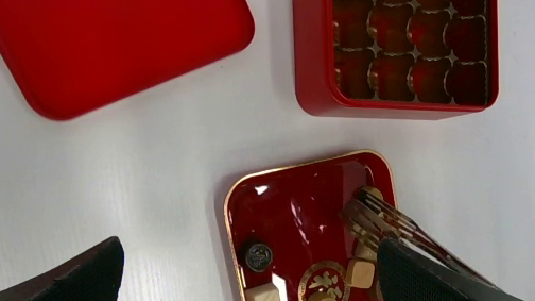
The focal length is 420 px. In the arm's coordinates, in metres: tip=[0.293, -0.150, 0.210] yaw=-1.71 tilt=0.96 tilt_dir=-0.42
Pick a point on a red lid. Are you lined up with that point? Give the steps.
Red lid: at (93, 21)
Going straight down, the gripper lands at: (161, 228)
Gap right in the image ≈ -0.052 m
Gap up in the image ≈ 0.153 m
Image right, in the arm's axes = (cos(yaw), sin(yaw)) = (cos(-1.71), sin(-1.71)) = (-0.139, -0.990)
Image up, in the arm's axes = (-sin(yaw), cos(yaw)) = (0.990, -0.139)
Move = gap right × image right + gap up × image up = -0.052 × (-0.139, -0.990) + 0.153 × (0.990, -0.139) = (0.159, 0.030) m
Goal = tip + move = (0.293, -0.150) + (0.159, 0.030) = (0.452, -0.120) m
Length of the move = √(0.159² + 0.030²) = 0.162 m
Lined up (within 0.02 m)? 0.162 ≥ 0.02, so no
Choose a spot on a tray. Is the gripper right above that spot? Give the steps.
Tray: at (287, 207)
Going straight down, the gripper lands at: (161, 228)
Gap right in the image ≈ 0.109 m
Gap up in the image ≈ 0.016 m
Image right, in the arm's axes = (cos(yaw), sin(yaw)) = (cos(-1.71), sin(-1.71)) = (-0.139, -0.990)
Image up, in the arm's axes = (-sin(yaw), cos(yaw)) = (0.990, -0.139)
Move = gap right × image right + gap up × image up = 0.109 × (-0.139, -0.990) + 0.016 × (0.990, -0.139) = (0.001, -0.110) m
Goal = tip + move = (0.293, -0.150) + (0.001, -0.110) = (0.294, -0.260) m
Length of the move = √(0.001² + (-0.110)²) = 0.110 m
Lined up (within 0.02 m)? 0.110 ≥ 0.02, so no
